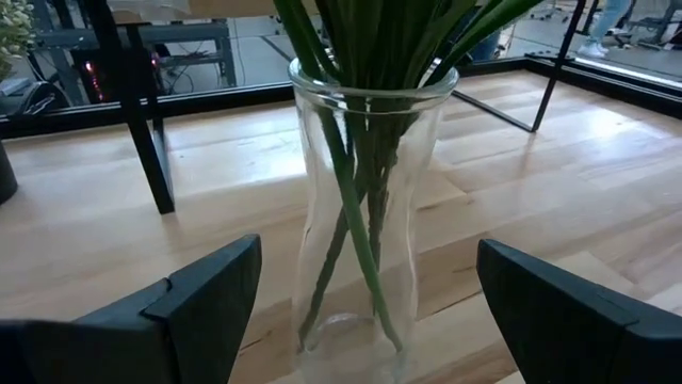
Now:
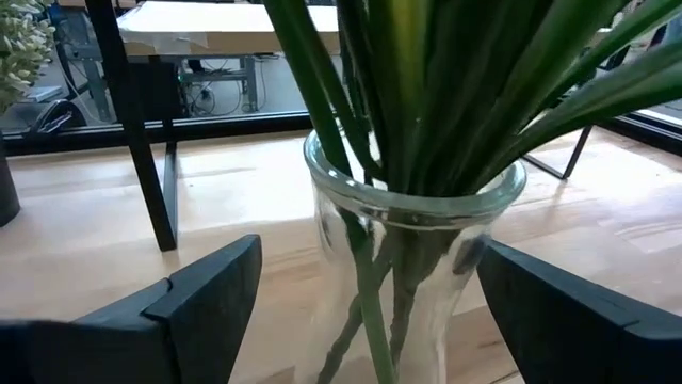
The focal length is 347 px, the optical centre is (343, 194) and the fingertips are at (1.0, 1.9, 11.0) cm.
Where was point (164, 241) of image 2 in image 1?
[163, 205]
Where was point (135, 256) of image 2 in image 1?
[136, 221]
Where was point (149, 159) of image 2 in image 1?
[144, 125]
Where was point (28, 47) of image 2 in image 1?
[14, 22]
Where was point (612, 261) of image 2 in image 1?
[572, 198]
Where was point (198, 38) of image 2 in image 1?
[180, 4]
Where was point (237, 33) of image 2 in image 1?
out of view
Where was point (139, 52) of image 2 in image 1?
[126, 20]
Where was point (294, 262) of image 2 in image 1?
[287, 215]
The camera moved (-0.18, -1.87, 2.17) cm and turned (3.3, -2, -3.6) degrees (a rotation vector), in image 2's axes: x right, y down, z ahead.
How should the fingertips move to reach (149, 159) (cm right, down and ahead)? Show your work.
In image 1: (144, 125)
Lens distortion: small
Corrected for the turn = (144, 125) rotated by (-3.3, 2, 3.6) degrees = (166, 135)
Disparity in y = 135 - 159 = -24 px
Pixels from centre = 135 - 194 = -59 px
Depth = (focal length * move down - pixels from centre * move ahead) / disparity = (347 * (-1.87) - (-59) * 2.17) / (-24) = (-648.89 - (-128.03)) / (-24) = -520.86 / (-24) = 21.7 cm
Right of the camera = (x - centre x) * depth / focal length = (149 - 343) * 21.7 / 347 = -12.1 cm
Down from the camera = (y - centre y) * depth / focal length = (159 - 194) * 21.7 / 347 = -2.2 cm
From the fingertips = (right, down, depth) - fingertips = (-12.1, -2.2, 21.7) - (1.0, 1.9, 11.0) = (-13.1, -4.1, 10.7) cm
Is that point where the fingertips would close? no
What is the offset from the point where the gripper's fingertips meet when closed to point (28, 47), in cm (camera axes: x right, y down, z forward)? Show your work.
In image 1: (14, 22)
Lens distortion: small
Corrected for the turn = (14, 22) rotated by (-3.3, 2, 3.6) degrees = (55, 32)
Disparity in x = 55 - 28 = 27 px
Pixels from centre = 55 - 343 = -288 px
Depth = (focal length * move right - pixels from centre * move ahead) / disparity = (347 * (-0.18) - (-288) * 2.17) / 27 = (-62.46 - (-624.96)) / 27 = 562.5 / 27 = 20.8 cm
Right of the camera ~ -19.1 cm
Down from the camera ~ -9.0 cm
From the fingertips = (right, down, depth) - fingertips = (-19.1, -9.0, 20.8) - (1.0, 1.9, 11.0) = (-20.1, -10.9, 9.8) cm
Is that point where the fingertips would close? no
